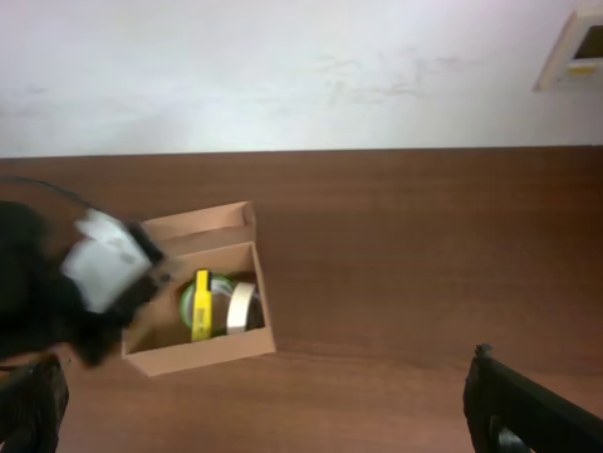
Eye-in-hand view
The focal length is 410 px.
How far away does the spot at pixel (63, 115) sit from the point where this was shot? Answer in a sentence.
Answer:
The camera is 760 mm from the spot at pixel (63, 115).
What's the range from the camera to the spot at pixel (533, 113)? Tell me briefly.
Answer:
Around 750 mm.
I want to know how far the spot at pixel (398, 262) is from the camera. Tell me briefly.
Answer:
Depth: 679 mm.
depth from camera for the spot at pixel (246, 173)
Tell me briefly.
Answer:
802 mm from the camera.
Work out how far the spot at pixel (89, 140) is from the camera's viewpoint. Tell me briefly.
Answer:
815 mm or so.
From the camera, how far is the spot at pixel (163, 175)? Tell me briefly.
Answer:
Roughly 806 mm.
